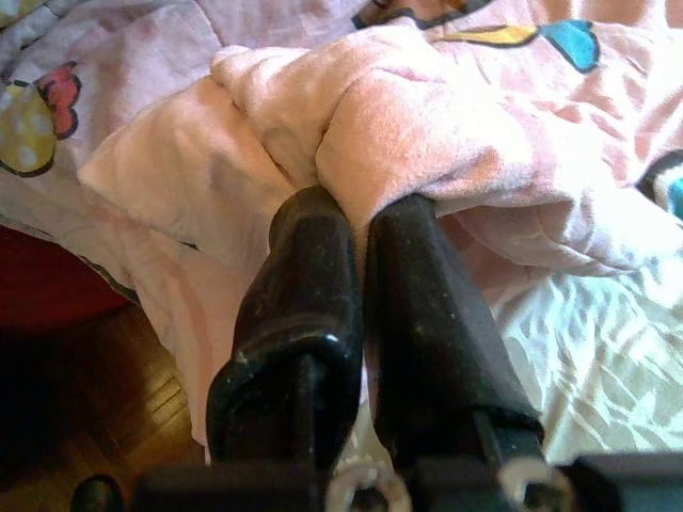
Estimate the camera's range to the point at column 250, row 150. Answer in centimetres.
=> about 11.0cm
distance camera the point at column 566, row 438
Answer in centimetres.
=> about 25.7cm
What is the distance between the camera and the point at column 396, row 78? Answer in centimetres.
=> about 8.9cm
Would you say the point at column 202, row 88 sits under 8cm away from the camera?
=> no
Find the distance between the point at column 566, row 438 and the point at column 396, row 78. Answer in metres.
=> about 0.257m
